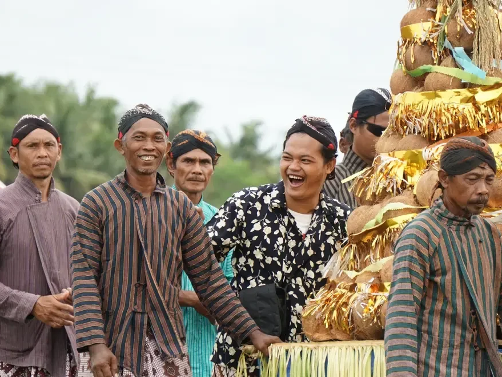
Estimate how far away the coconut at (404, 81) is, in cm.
986.3
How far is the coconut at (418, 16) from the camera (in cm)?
976.0
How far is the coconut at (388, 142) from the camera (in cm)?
970.9
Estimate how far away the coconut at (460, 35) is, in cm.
946.7
